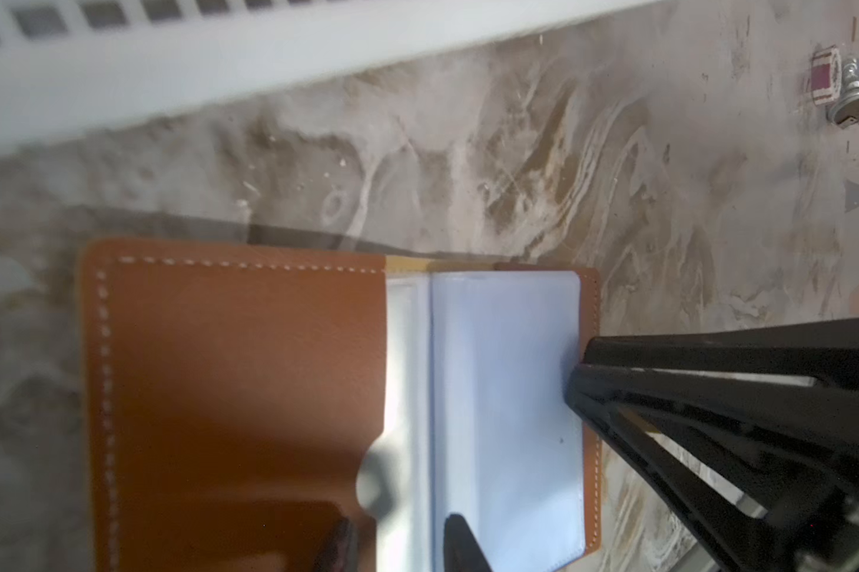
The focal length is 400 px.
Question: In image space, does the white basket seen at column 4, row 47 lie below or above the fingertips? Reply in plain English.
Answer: In the photo, the white basket seen at column 4, row 47 is above the fingertips.

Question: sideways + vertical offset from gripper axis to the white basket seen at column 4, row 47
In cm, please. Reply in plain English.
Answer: To center the white basket seen at column 4, row 47 on the tool axis, the gripper moves 6.2 centimeters to the left and 9.5 centimeters up.

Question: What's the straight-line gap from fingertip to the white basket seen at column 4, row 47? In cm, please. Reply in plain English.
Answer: From the fingertips, the distance to the white basket seen at column 4, row 47 comes to 11.4 centimeters.

